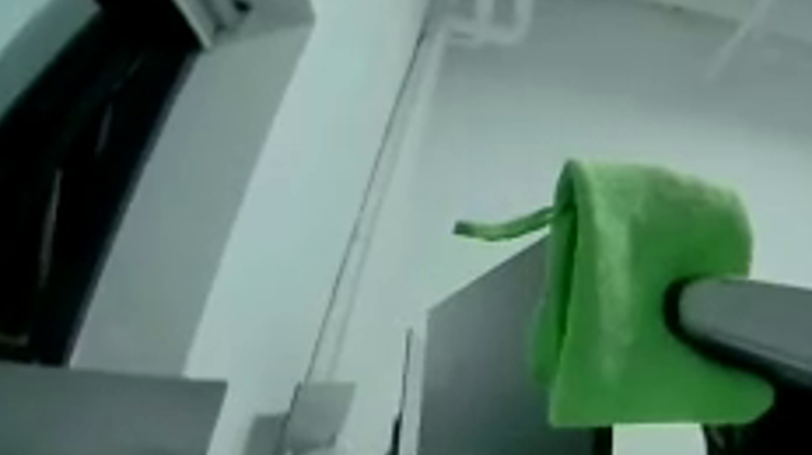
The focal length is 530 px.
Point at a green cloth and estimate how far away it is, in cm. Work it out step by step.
Position in the image: (635, 229)
Edge pixels: (595, 166), (628, 420)
Apparent size = sqrt((628 - 595)**2 + (420 - 166)**2) = 256 px
Real size ~ 9.7 cm
Distance from the camera = focal length * real size / apparent size = 530 * 9.7 / 256 = 20.1 cm
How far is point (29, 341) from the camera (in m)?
0.889
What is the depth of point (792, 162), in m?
2.589
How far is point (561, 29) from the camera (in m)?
2.845
